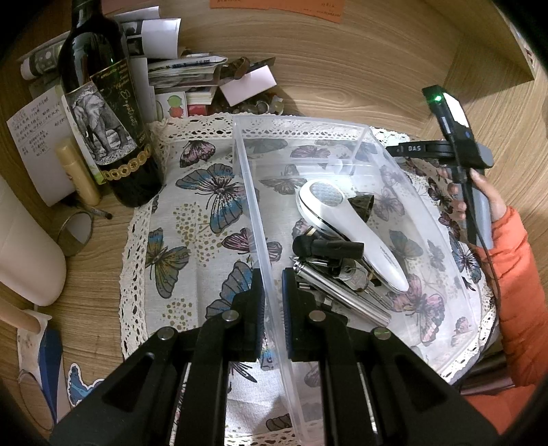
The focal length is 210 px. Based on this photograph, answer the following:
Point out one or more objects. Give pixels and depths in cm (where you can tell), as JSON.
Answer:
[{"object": "butterfly-print cloth", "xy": [191, 220], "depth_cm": 20.3}, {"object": "polished steel cylinder", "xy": [343, 295], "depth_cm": 16.3}, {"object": "dark glass wine bottle", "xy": [106, 112]}, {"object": "clear plastic bin", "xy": [252, 205]}, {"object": "orange sleeve", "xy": [514, 291]}, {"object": "wood-grain bench", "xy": [85, 291]}]

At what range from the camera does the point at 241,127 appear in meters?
0.195

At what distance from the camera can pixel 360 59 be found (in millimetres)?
278

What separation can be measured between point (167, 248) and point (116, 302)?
7.9 centimetres

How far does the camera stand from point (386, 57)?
0.887 ft

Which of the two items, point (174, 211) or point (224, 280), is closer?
point (224, 280)

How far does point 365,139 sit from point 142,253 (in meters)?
0.280

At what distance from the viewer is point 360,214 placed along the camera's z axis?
0.679 ft

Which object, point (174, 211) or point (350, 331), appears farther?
point (174, 211)

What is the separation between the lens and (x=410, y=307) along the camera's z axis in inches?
6.91

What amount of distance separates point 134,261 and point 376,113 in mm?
505

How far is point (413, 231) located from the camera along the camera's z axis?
23.6 centimetres

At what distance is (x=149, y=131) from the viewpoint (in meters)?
0.193

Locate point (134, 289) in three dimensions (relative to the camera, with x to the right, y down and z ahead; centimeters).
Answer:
(-12.7, 6.1, 15.5)

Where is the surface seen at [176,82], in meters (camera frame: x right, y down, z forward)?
(-0.106, -0.152, 0.175)

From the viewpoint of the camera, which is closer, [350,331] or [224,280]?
[350,331]

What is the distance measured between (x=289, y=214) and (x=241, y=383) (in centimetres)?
16.8

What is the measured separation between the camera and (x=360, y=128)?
22.1 centimetres
